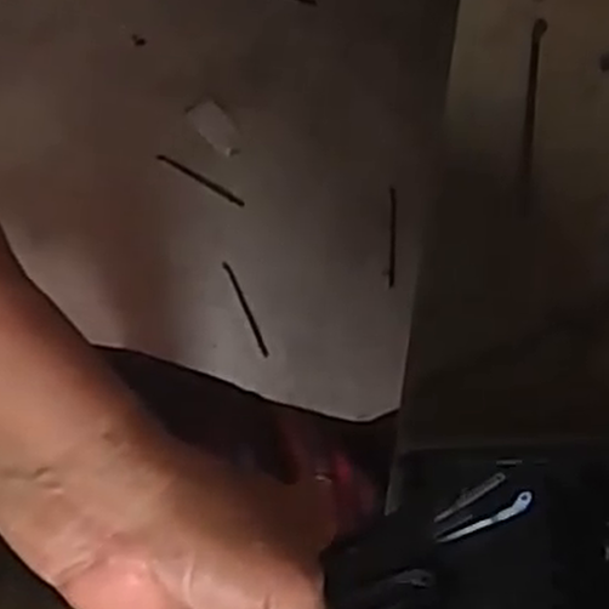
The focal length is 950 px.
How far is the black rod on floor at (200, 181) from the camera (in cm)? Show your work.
Endpoints: (158, 154), (245, 205)
Real span ≈ 10.9 cm
Span in pixels = √((245 - 158)² + (205 - 154)²) = 101 px
Distance = focal length · real span / span in pixels = 950 · 10.9 / 101 = 102.5 cm
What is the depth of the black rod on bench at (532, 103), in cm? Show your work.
Endpoints: (539, 18), (521, 210)
Real span ≈ 10.7 cm
Span in pixels = √((539 - 521)² + (210 - 18)²) = 193 px
Distance = focal length · real span / span in pixels = 950 · 10.7 / 193 = 52.7 cm
